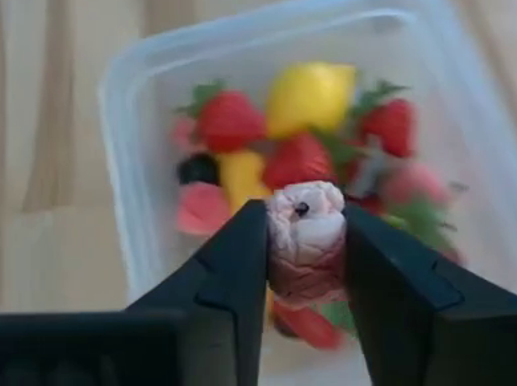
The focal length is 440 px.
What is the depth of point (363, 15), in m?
0.223
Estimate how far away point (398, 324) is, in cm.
7.1
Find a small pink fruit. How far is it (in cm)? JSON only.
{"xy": [306, 235], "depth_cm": 9.4}
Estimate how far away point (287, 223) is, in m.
0.096
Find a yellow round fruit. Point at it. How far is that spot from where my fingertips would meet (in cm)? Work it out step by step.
Where the fingertips would meet: pixel (313, 222), depth: about 10.9 cm
Yellow round fruit: pixel (311, 94), depth: about 22.4 cm
Ahead = object depth - fingertip depth = 22.4 - 10.9 = 11.5 cm
Right of the fingertips: about 1.0 cm
Down from the fingertips: about -4.6 cm
Straight-line distance = sqrt(ahead^2 + right^2 + down^2) = sqrt(11.5^2 + 1.0^2 + (-4.6)^2) = 12.4 cm
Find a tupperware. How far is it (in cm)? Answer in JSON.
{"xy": [133, 114], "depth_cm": 21.2}
